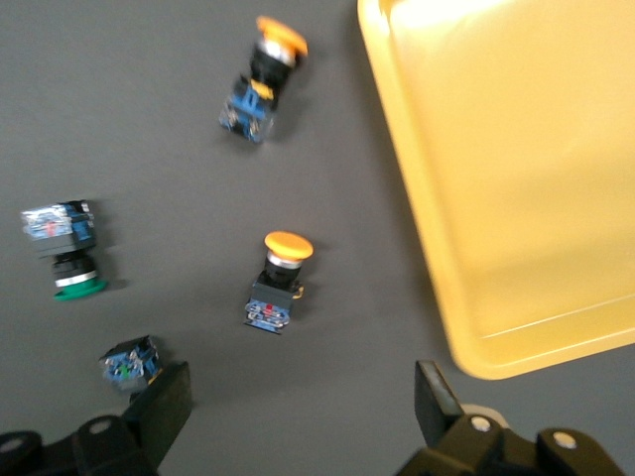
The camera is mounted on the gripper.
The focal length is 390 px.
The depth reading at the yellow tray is 291mm.
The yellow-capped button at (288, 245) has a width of 38mm.
